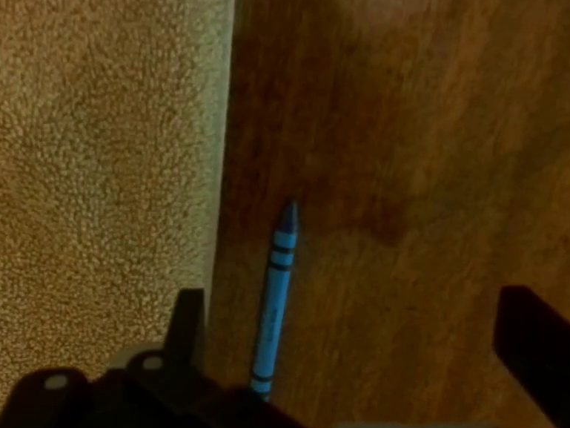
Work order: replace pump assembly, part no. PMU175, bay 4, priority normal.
> the depth at the crayon located at (274, 311)?
20.1 cm
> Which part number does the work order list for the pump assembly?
The work order lists part number PMU175.
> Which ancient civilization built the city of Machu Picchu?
The Inca
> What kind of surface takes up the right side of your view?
It is a brown wooden surface with visible grain.
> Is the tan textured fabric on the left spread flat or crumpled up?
The tan fabric is spread flat.
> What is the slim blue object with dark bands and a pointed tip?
It is a blue crayon.
> Kindly provide the distance between the wooden table located at (440, 149) and the surface at (206, 87).
8.3 cm
> Say whether the surface at (200, 50) is located less than 30 cm from the camera that shot this.
Yes
